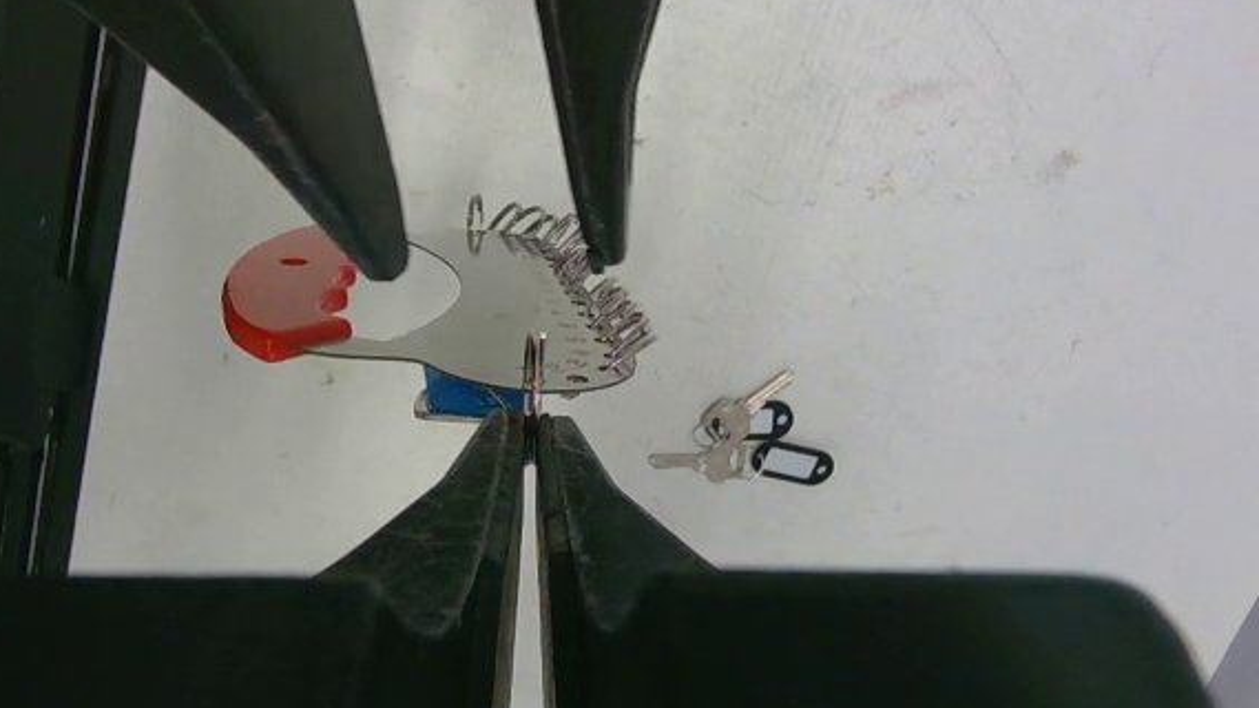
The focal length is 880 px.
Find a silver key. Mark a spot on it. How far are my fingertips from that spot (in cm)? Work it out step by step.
Where the fingertips would meet: at (529, 434), depth ~ 14.9 cm
Silver key: at (724, 417), depth ~ 46.1 cm
Forward = object depth - fingertip depth = 46.1 - 14.9 = 31.2 cm
Right of the fingertips ~ 9.7 cm
Down from the fingertips ~ 3.0 cm
Total distance = sqrt(forward**2 + right**2 + down**2) = sqrt(31.2**2 + 9.7**2 + 3.0**2) = 32.8 cm
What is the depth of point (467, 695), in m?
0.06
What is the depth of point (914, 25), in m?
0.42
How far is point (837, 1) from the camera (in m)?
0.41
